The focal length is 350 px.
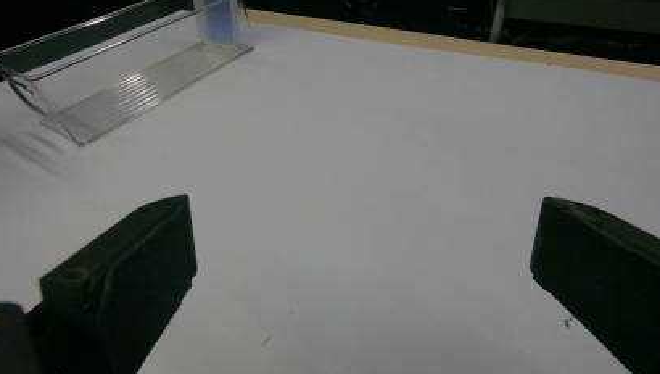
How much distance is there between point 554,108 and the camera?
31.6 centimetres

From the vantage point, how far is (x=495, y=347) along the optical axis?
17.6cm

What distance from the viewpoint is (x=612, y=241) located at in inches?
2.41

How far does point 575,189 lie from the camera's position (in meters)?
0.246

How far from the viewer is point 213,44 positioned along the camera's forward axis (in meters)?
0.482

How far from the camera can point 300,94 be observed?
1.234 feet

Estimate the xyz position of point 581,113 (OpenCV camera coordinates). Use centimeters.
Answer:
(22.4, -6.5, 30.7)

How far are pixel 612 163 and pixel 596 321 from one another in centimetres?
25.7

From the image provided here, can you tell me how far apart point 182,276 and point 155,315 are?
0.037 ft

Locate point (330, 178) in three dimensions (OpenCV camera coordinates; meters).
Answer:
(0.001, -0.007, 0.277)

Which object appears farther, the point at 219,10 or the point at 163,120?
the point at 219,10

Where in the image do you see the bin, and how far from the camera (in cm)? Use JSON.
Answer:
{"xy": [127, 71], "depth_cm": 43.2}

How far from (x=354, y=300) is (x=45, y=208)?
26.0 cm

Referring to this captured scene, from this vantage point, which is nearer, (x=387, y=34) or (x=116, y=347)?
(x=116, y=347)

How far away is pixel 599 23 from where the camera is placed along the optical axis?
1.337m

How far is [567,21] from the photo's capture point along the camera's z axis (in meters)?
1.388

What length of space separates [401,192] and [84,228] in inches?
9.38

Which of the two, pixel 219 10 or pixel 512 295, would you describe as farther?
pixel 219 10
